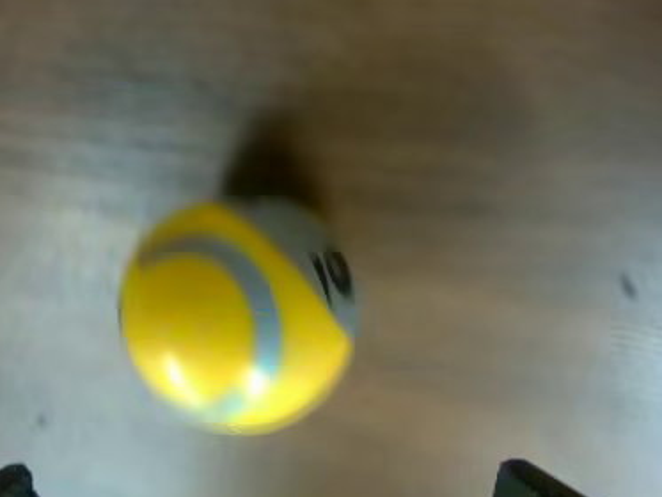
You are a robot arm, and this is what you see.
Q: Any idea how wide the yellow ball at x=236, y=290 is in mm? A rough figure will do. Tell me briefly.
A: 54 millimetres, roughly.
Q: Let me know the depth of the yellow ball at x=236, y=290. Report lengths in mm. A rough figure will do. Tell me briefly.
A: About 119 millimetres from the camera.
